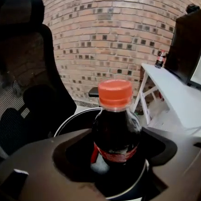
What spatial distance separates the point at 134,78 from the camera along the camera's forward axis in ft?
2.02

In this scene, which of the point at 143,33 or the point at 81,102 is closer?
the point at 143,33

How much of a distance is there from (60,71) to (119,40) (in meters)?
0.76

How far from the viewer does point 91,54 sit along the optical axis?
0.58 meters

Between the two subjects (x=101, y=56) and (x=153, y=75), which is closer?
(x=153, y=75)

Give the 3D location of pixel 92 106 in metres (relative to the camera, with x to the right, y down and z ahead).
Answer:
(-0.119, 0.091, 1.070)

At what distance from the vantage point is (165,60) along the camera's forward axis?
387 millimetres

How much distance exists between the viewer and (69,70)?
76.7cm

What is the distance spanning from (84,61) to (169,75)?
74.6cm

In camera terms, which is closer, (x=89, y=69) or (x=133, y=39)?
(x=133, y=39)

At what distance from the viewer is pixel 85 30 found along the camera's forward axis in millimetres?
445

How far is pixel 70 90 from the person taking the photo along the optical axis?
973 millimetres

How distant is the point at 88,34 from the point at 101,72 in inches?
14.62

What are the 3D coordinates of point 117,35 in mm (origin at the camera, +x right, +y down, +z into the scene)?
(113, -515, 412)

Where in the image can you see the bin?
(69, 121)

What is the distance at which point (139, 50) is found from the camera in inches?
17.12

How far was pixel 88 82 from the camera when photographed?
2.647 feet

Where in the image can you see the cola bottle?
(116, 125)

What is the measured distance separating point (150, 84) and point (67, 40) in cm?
96.9
